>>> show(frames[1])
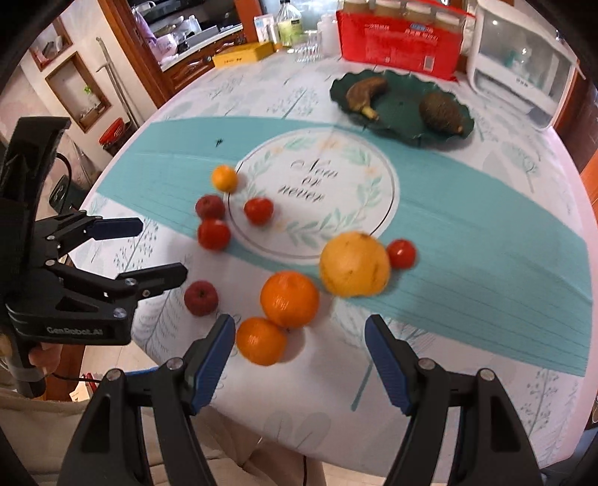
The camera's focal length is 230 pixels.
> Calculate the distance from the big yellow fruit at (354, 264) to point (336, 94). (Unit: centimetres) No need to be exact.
roughly 28 cm
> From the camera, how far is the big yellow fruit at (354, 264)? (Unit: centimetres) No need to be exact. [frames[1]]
roughly 15 cm
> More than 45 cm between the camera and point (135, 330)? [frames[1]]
no
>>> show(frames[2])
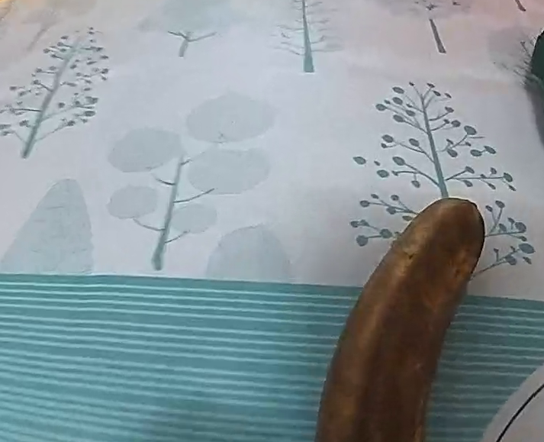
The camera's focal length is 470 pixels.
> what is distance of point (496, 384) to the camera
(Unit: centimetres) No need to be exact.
roughly 16 cm
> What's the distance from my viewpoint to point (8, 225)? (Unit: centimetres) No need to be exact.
roughly 22 cm
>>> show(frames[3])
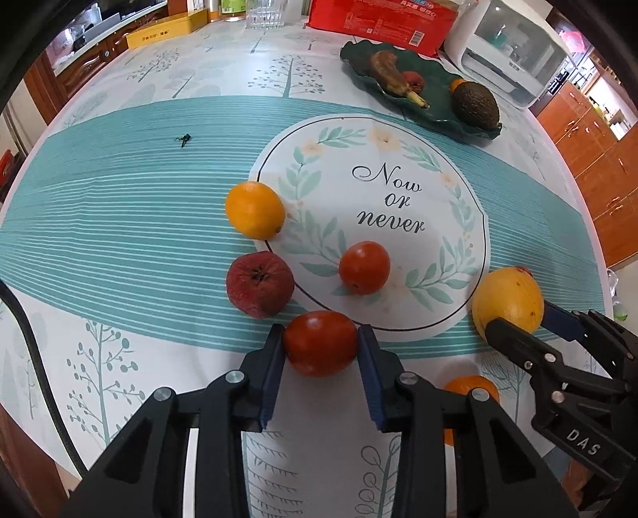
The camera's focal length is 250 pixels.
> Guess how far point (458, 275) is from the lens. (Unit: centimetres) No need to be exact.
roughly 16 cm
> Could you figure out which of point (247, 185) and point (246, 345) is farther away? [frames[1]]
point (247, 185)
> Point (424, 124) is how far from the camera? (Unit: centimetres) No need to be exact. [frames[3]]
roughly 22 cm
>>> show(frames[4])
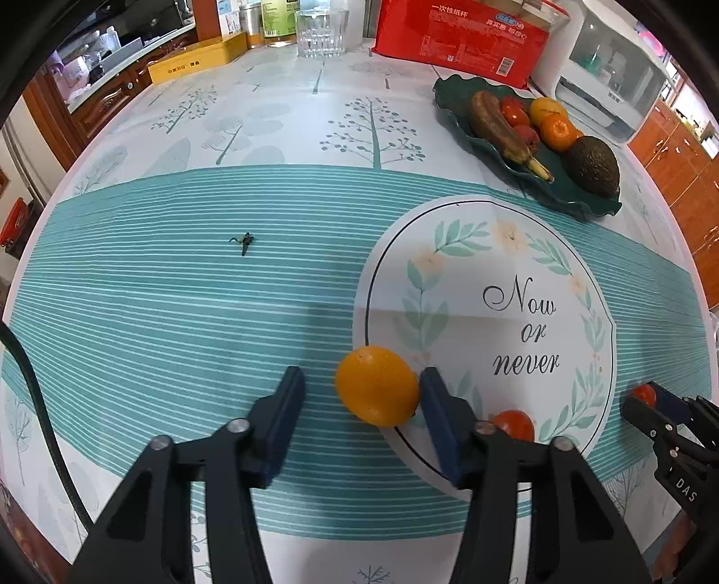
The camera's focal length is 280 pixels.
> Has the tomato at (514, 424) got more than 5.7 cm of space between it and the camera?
yes
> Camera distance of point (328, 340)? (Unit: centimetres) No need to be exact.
roughly 13 cm
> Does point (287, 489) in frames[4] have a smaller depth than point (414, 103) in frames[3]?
yes
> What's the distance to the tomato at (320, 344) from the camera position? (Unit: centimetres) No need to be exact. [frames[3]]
roughly 10 cm
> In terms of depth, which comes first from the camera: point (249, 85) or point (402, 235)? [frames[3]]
point (402, 235)
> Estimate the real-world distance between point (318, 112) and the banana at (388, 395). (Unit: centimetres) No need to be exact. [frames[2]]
roughly 15 cm
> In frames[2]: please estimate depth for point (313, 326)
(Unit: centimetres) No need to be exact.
roughly 17 cm
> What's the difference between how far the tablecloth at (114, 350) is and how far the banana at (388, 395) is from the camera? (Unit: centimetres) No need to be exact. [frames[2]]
roughly 5 cm
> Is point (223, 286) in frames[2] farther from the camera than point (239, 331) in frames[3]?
yes
